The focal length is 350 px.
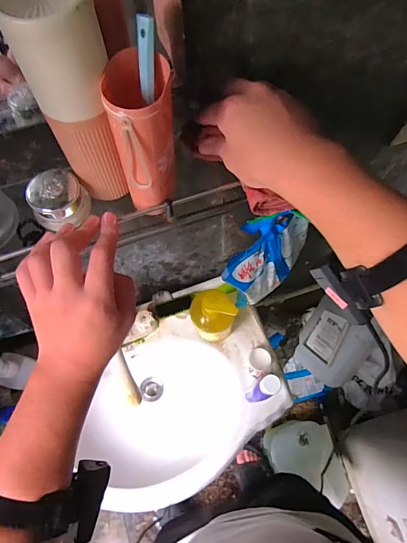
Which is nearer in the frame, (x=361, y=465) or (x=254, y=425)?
(x=254, y=425)

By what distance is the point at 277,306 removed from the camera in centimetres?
120.1

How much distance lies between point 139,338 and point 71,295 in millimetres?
486

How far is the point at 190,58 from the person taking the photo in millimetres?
382

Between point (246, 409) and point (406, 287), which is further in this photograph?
point (246, 409)

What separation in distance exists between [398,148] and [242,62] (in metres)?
0.445

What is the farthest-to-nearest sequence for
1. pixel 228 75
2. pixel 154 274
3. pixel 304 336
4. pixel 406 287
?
1. pixel 304 336
2. pixel 154 274
3. pixel 228 75
4. pixel 406 287

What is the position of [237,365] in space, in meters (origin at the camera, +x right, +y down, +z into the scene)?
(0.076, 0.208, 0.786)

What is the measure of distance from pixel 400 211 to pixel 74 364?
30.5 cm

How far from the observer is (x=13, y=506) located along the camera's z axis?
29.9 cm

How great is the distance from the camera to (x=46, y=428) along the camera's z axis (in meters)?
0.321

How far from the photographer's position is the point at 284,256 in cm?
62.8

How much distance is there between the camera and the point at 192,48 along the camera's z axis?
373 mm

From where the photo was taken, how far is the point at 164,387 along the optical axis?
2.914 feet

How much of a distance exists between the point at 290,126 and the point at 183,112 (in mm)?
172

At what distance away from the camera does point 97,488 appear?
0.367 metres

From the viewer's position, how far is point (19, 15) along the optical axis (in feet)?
0.714

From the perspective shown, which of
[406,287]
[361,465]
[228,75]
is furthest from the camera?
[361,465]

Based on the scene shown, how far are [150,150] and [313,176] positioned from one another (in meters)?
0.135

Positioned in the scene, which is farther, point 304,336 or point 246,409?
point 304,336

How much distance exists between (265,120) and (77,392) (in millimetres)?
302

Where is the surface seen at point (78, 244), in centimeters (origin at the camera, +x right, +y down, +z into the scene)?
(-11.4, -2.4, 32.3)

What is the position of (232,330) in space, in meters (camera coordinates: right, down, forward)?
(0.067, 0.138, 0.821)
